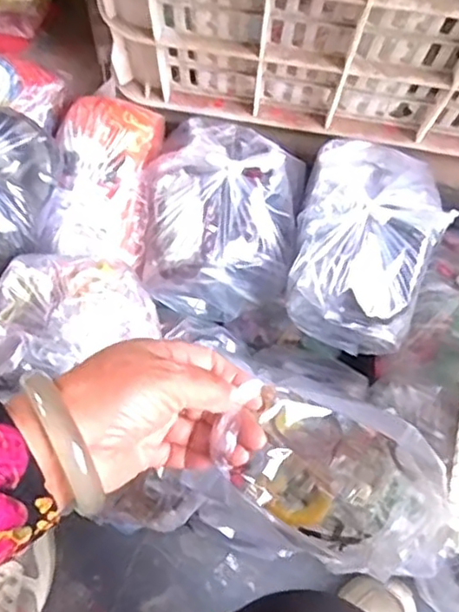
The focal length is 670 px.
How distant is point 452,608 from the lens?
60.3 centimetres

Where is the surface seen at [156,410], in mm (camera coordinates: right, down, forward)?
(-35, 50, 315)

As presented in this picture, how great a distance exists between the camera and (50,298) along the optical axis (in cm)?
50.1

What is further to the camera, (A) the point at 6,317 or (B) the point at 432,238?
(B) the point at 432,238

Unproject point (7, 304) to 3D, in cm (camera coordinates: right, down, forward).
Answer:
(-17.0, -0.1, 50.3)

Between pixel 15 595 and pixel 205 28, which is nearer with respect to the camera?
pixel 205 28

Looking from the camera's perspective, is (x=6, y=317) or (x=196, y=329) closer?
(x=6, y=317)

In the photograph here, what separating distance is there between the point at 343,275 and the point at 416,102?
0.527ft

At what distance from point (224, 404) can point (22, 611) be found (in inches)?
17.15

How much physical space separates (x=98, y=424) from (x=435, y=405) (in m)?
0.380

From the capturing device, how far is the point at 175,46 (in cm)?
54.2

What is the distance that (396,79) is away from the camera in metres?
0.542

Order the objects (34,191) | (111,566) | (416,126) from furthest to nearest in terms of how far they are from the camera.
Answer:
(111,566) > (416,126) > (34,191)

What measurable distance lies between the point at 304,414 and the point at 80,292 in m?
0.195

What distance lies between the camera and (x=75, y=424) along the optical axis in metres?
0.299

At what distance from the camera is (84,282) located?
511mm

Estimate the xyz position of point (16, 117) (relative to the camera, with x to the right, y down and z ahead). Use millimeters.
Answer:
(-176, -155, 549)

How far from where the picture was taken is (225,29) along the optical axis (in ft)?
1.705

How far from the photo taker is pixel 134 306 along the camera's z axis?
1.704ft

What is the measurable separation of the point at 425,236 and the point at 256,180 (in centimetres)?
14.4

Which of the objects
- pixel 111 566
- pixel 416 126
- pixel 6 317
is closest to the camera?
pixel 6 317

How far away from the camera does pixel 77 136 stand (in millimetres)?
581

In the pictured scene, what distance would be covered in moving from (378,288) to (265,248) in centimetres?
9.7
